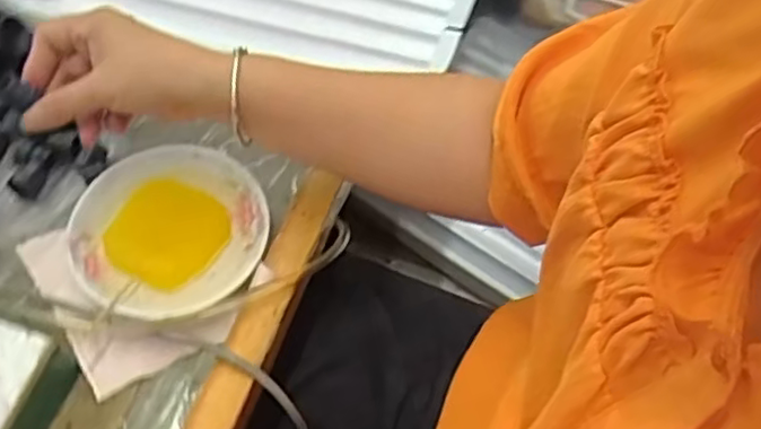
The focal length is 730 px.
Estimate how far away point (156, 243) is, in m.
0.498
